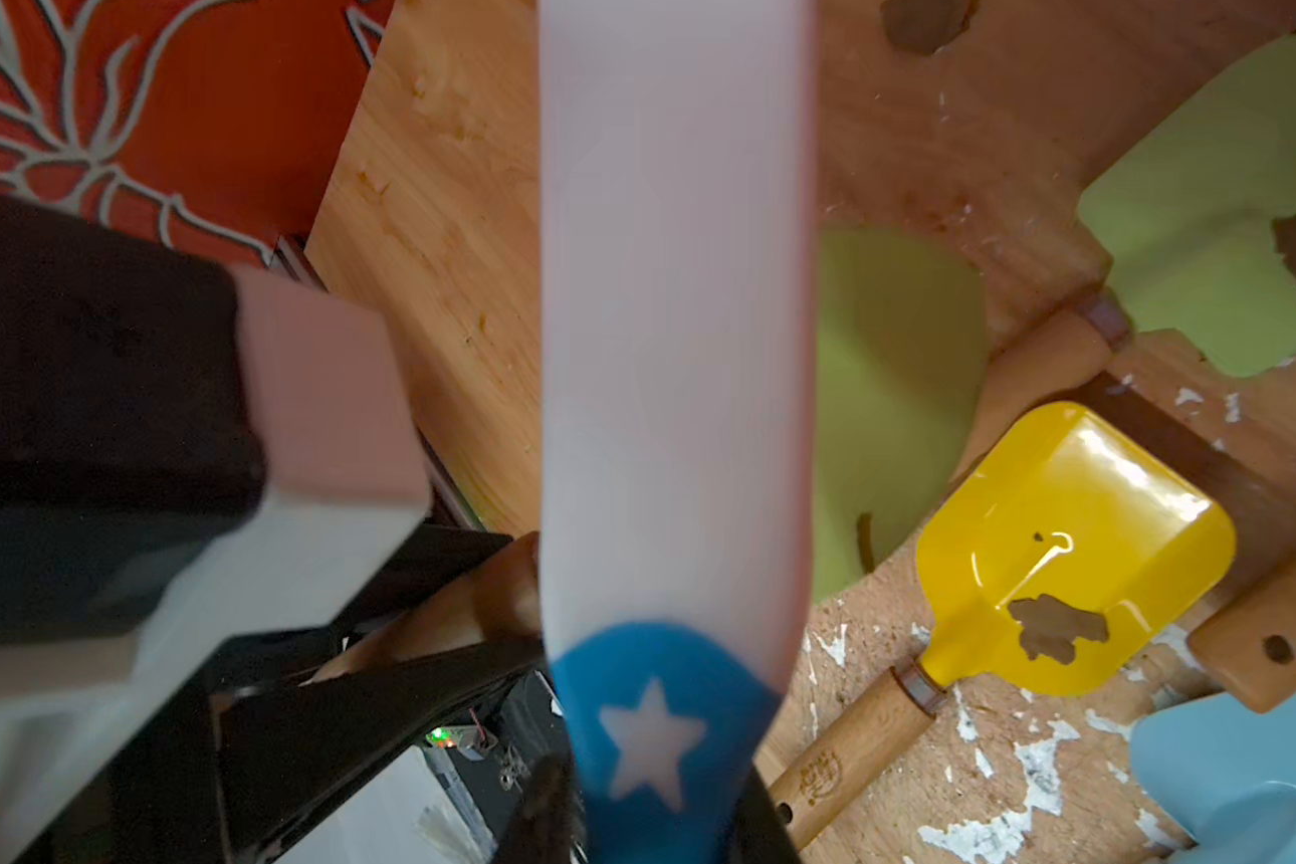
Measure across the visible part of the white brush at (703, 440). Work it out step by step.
Actual span: about 2.9 cm
Edges: (543, 440), (814, 441)
Apparent span = sqrt((814 - 543)^2 + (441 - 440)^2) = 271 px
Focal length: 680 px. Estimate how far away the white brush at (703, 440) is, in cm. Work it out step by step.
Depth = focal length * actual span / apparent span = 680 * 2.9 / 271 = 7.3 cm
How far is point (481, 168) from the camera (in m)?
0.422
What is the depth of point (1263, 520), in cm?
20.4
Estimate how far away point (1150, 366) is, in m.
0.222
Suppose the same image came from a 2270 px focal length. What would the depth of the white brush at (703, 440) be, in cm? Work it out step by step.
Depth = focal length * actual span / apparent span = 2270 * 2.9 / 271 = 24.3 cm
